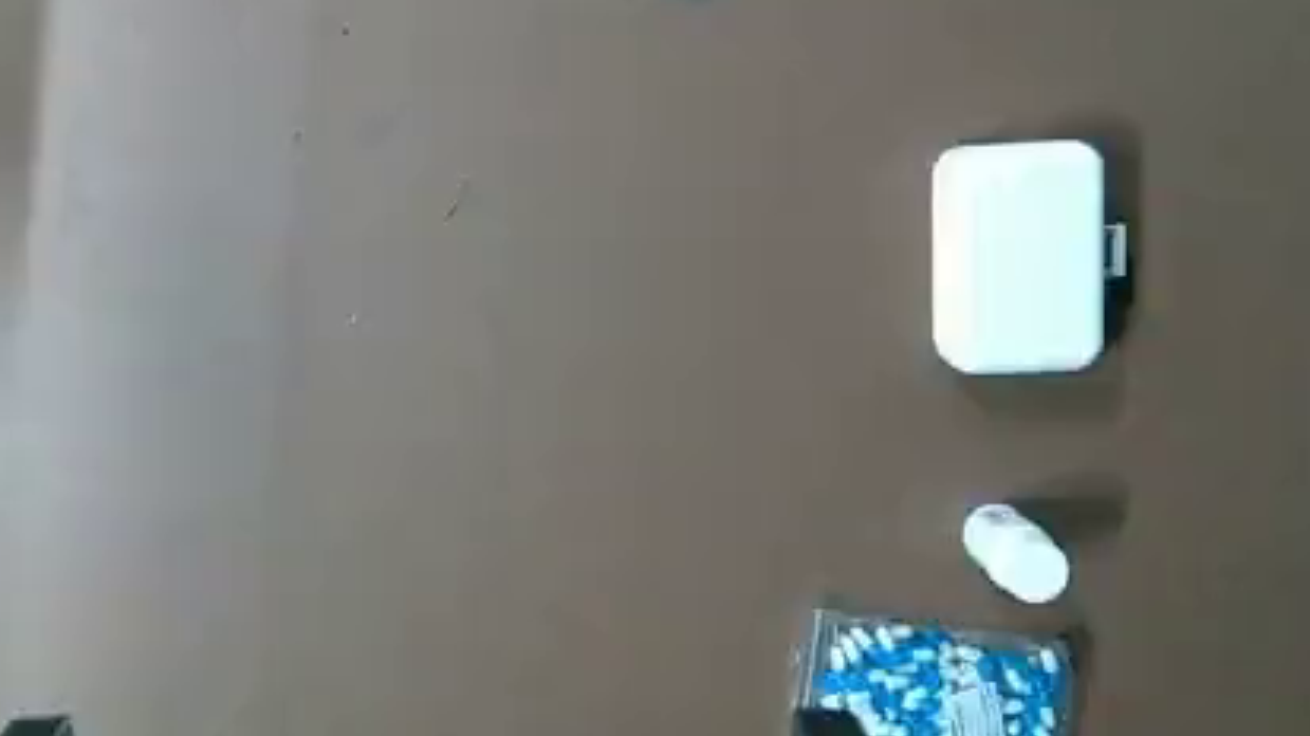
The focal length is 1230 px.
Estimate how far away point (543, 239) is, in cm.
60.9
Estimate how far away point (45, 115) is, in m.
0.607
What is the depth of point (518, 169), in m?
0.605
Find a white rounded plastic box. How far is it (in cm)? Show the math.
Position in the image: (1016, 258)
Opposite edges: (1030, 141), (1036, 376)
Size in pixels = sqrt((1036 - 1030)^2 + (376 - 141)^2) = 235 px
Actual size ≈ 11.0 cm
Distance from the camera = focal length * actual size / size in pixels = 1230 * 11.0 / 235 = 57.6 cm
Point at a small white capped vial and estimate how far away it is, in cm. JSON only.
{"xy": [1016, 550], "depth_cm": 57.7}
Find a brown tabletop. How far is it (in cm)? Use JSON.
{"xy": [448, 483], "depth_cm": 62.6}
